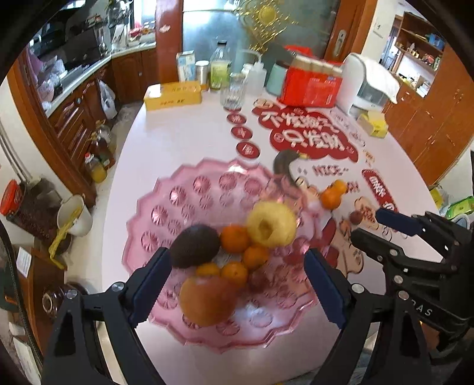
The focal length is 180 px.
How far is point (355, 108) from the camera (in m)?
0.580
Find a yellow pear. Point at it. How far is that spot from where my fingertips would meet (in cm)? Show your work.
Where the fingertips would meet: pixel (235, 248), depth: about 13.1 cm
Yellow pear: pixel (270, 223), depth: about 23.2 cm
Ahead = object depth - fingertip depth = 23.2 - 13.1 = 10.1 cm
Right of the fingertips: about 4.6 cm
Down from the fingertips: about -0.6 cm
Total distance = sqrt(ahead^2 + right^2 + down^2) = sqrt(10.1^2 + 4.6^2 + (-0.6)^2) = 11.1 cm
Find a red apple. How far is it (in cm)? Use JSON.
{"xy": [207, 299], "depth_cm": 17.2}
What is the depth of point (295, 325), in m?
0.169
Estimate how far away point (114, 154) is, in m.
1.291
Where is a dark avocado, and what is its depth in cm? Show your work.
Pixel: (195, 250)
Opposite edges: (187, 227), (200, 265)
Apparent span = sqrt((200 - 187)^2 + (265 - 227)^2) = 40 px
Physical span: about 5.4 cm
Depth = focal length * physical span / apparent span = 180 * 5.4 / 40 = 24.3 cm
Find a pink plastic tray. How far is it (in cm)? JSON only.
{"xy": [178, 189], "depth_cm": 27.7}
